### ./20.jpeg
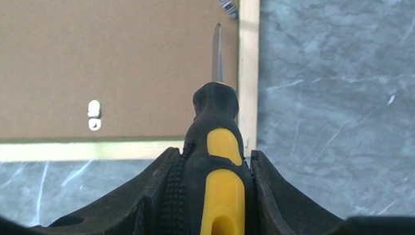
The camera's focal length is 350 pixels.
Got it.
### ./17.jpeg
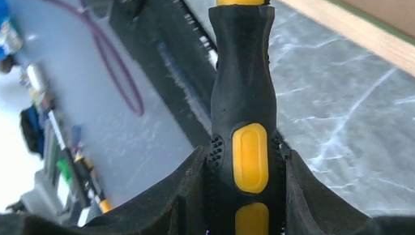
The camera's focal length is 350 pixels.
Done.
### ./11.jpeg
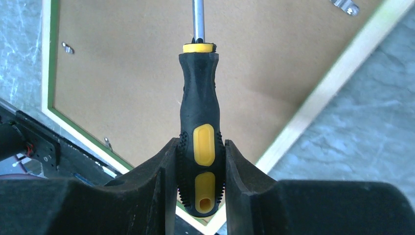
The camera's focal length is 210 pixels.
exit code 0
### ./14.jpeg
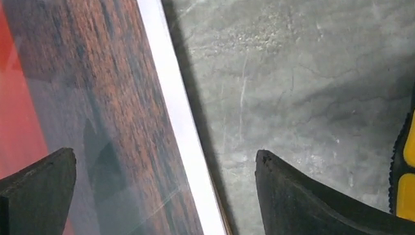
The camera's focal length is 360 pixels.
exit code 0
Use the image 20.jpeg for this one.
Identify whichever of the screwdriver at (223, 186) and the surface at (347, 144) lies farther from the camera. the surface at (347, 144)
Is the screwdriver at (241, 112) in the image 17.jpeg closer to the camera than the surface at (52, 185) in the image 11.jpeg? nope
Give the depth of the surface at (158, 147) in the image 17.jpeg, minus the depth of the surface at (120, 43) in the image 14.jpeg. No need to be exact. 27 centimetres
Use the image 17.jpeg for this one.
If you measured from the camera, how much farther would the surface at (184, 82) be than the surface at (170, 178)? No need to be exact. approx. 27 centimetres
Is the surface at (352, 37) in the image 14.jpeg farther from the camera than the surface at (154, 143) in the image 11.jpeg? nope
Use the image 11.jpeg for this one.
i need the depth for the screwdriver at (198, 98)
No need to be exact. approx. 11 centimetres
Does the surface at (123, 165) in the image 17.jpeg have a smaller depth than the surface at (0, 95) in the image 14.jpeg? nope
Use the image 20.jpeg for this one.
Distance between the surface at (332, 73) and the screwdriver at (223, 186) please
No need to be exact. approx. 23 centimetres
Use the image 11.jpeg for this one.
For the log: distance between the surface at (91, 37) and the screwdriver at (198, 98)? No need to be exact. approx. 22 centimetres
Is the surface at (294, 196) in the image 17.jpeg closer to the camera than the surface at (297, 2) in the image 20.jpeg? yep
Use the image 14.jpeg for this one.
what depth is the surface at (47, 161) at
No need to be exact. approx. 12 centimetres
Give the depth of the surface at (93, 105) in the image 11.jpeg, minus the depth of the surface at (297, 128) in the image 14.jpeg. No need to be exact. 12 centimetres
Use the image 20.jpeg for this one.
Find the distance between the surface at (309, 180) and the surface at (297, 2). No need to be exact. approx. 16 centimetres
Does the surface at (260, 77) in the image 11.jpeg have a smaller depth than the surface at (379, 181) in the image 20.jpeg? yep
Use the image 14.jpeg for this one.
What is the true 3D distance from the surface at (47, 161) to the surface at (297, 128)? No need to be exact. approx. 12 centimetres
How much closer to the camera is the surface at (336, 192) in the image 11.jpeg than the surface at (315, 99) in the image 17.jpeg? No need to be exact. 23 centimetres
